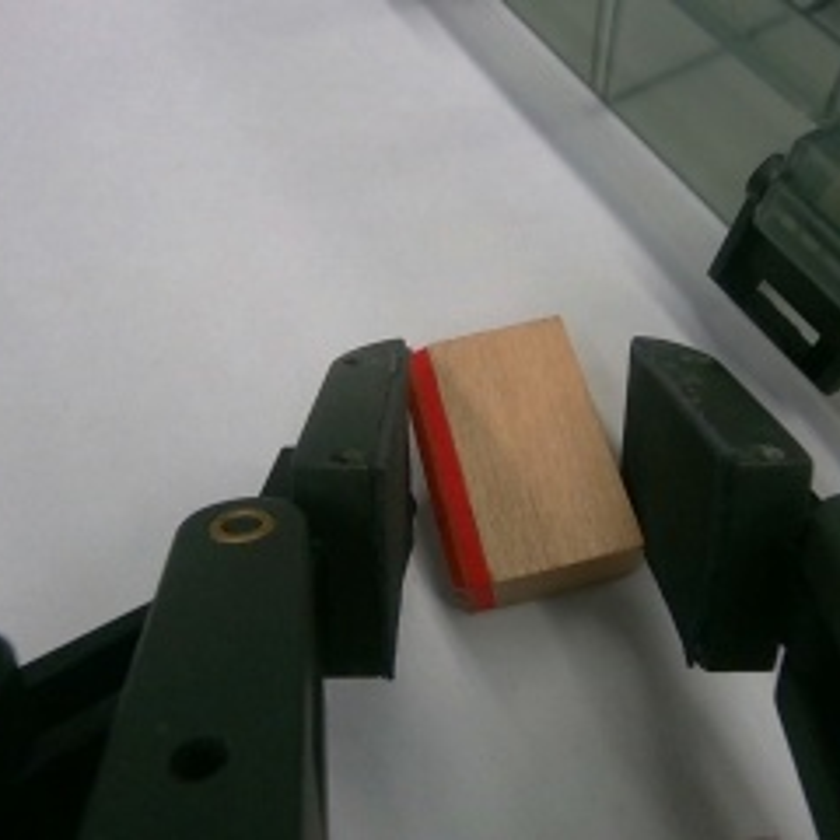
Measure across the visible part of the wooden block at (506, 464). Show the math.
Physical span ≈ 2.1 cm
Edges: (431, 484), (604, 440)
Apparent span = √((604 − 431)² + (484 − 440)²) = 179 px
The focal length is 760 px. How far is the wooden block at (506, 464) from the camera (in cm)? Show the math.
Depth = focal length × physical span ÷ apparent span = 760 × 2.1 ÷ 179 = 8.9 cm
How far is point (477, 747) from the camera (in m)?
0.096
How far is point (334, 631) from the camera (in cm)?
7.4
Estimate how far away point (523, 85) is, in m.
0.150
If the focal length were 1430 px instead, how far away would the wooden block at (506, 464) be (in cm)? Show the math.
Depth = focal length × physical span ÷ apparent span = 1430 × 2.1 ÷ 179 = 16.8 cm
